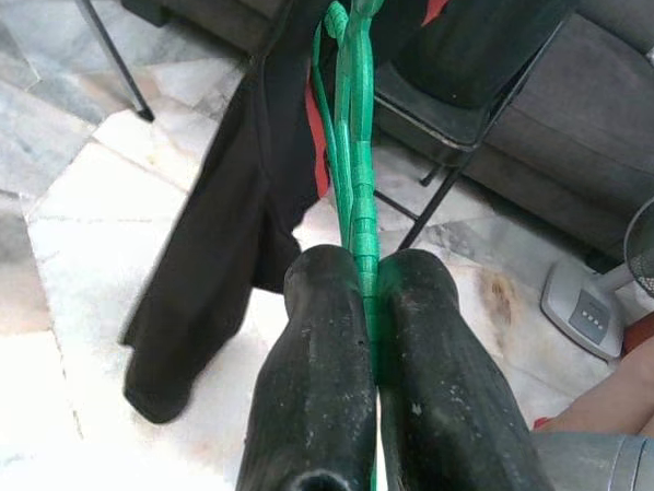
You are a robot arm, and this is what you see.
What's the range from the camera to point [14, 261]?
73.1cm
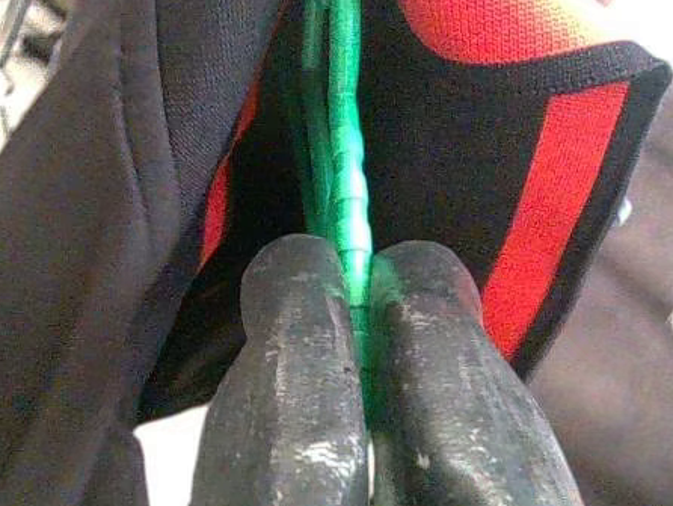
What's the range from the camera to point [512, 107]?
10.2cm
